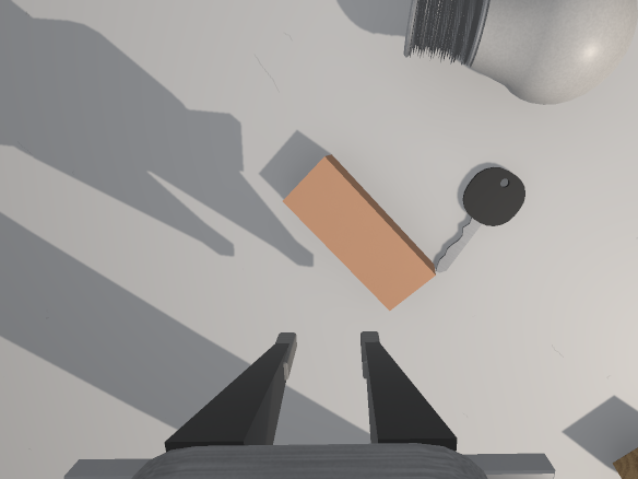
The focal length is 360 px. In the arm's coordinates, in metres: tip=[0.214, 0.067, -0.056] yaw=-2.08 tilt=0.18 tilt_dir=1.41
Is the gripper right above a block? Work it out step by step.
Block: pixel (359, 233)
Going straight down, the gripper lands at: (343, 301)
Offset right in the picture ≈ 0.012 m
Offset up in the picture ≈ 0.044 m
Picture right, in the arm's axes = (cos(yaw), sin(yaw)) = (cos(-2.08), sin(-2.08)) = (-0.487, -0.873)
Picture up, in the arm's axes = (-sin(yaw), cos(yaw)) = (0.873, -0.487)
Move = offset right × picture right + offset up × picture up = 0.012 × (-0.487, -0.873) + 0.044 × (0.873, -0.487) = (0.033, -0.032) m
Target = tip + move = (0.214, 0.067) + (0.033, -0.032) = (0.247, 0.035) m
Length of the move = √(0.033² + (-0.032)²) = 0.046 m
Lined up (within 0.02 m)? 0.046 ≥ 0.02, so no
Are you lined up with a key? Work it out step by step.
Key: pixel (486, 207)
Going straight down, the gripper lands at: (343, 301)
Offset right in the picture ≈ 0.071 m
Offset up in the picture ≈ 0.056 m
Picture right, in the arm's axes = (cos(yaw), sin(yaw)) = (cos(-2.08), sin(-2.08)) = (-0.487, -0.873)
Picture up, in the arm's axes = (-sin(yaw), cos(yaw)) = (0.873, -0.487)
Move = offset right × picture right + offset up × picture up = 0.071 × (-0.487, -0.873) + 0.056 × (0.873, -0.487) = (0.014, -0.089) m
Target = tip + move = (0.214, 0.067) + (0.014, -0.089) = (0.228, -0.022) m
Length of the move = √(0.014² + (-0.089)²) = 0.090 m
Lined up (within 0.02 m)? 0.090 ≥ 0.02, so no
